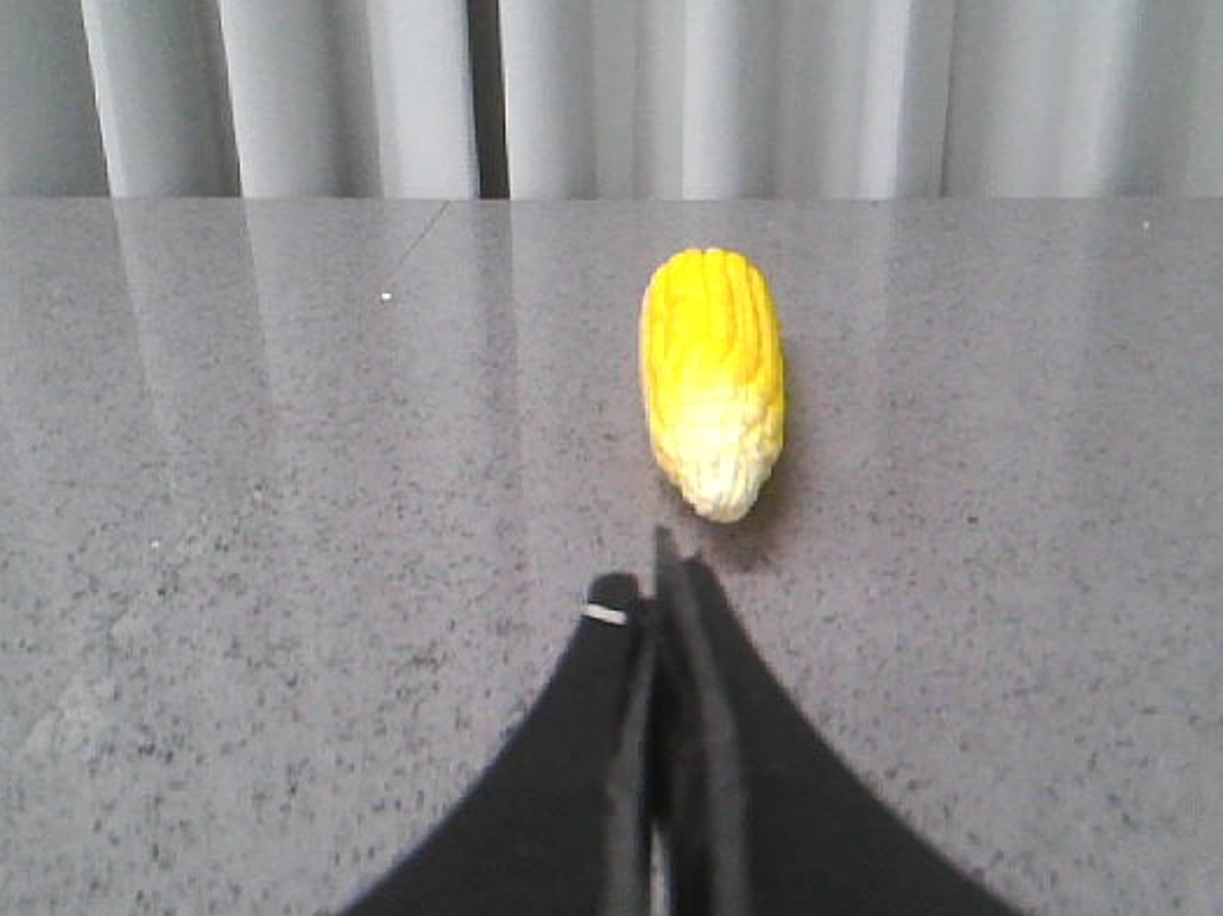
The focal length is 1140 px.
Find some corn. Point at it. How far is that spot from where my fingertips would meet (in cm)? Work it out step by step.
Where the fingertips would meet: pixel (667, 656), depth ≈ 11.7 cm
Corn: pixel (709, 332), depth ≈ 37.3 cm
Ahead = object depth - fingertip depth = 37.3 - 11.7 = 25.6 cm
Right of the fingertips ≈ 2.0 cm
Down from the fingertips ≈ -3.5 cm
Distance = √(ahead² + right² + down²) = √(25.6² + 2.0² + (-3.5)²) = 25.9 cm
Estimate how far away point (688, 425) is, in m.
0.329
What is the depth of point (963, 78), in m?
0.721
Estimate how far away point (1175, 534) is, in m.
0.336
